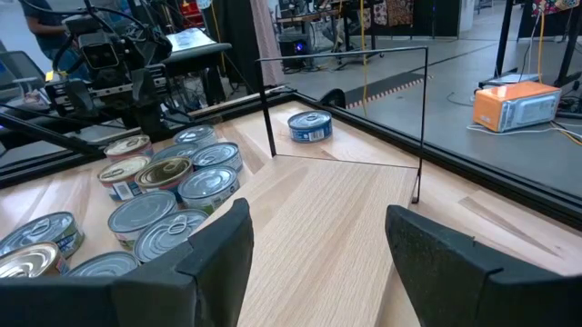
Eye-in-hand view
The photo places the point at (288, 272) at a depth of 9.3in.
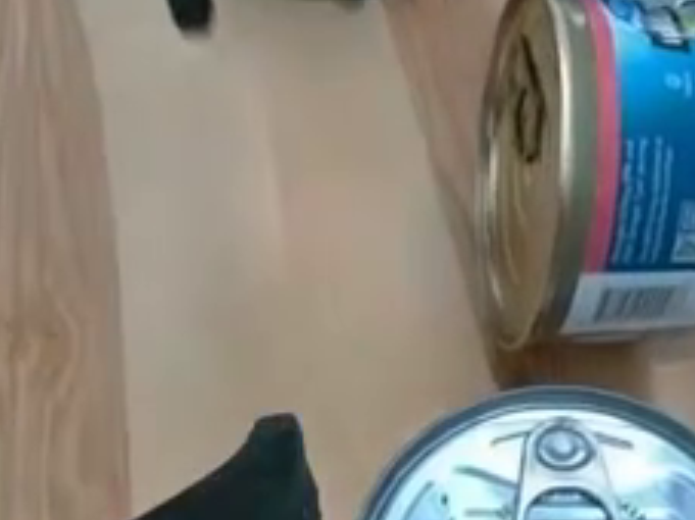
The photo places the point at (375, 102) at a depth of 12.3in.
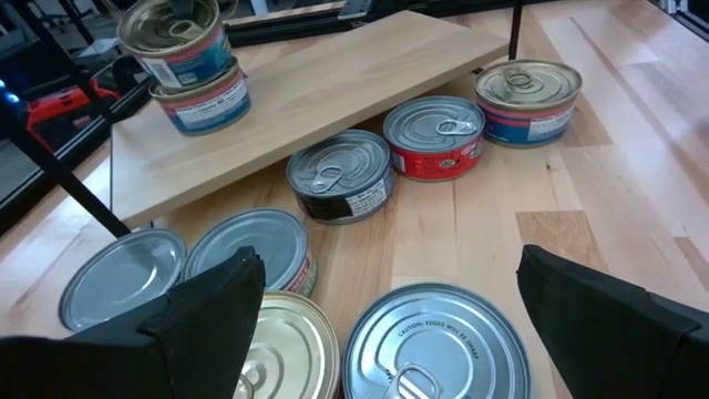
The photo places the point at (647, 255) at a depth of 8.7in.
